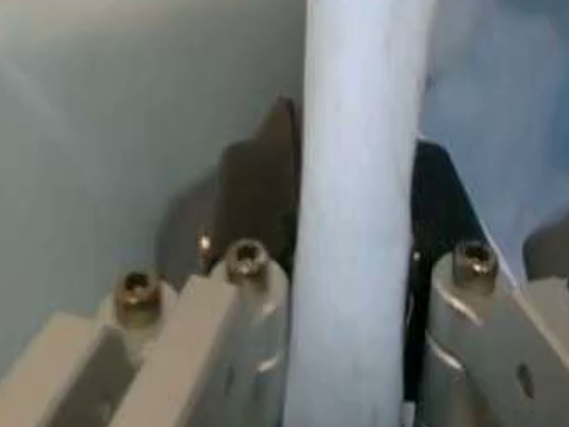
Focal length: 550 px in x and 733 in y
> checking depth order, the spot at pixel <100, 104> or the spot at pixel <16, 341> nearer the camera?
The spot at pixel <16, 341> is the nearer one.
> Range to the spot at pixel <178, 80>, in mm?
761 millimeters.
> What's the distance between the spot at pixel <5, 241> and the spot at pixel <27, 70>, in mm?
Approximately 196 millimeters.
